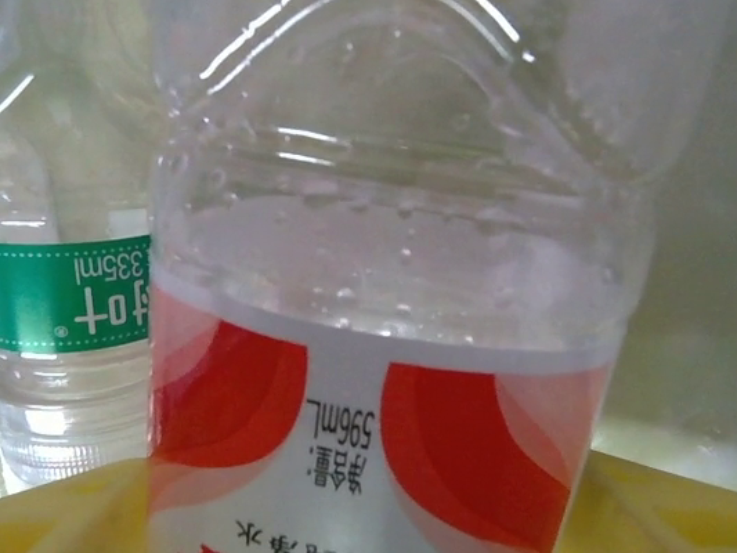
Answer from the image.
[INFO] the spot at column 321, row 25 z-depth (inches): 4.2
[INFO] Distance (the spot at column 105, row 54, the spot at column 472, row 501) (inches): 4.9
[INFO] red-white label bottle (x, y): column 382, row 351
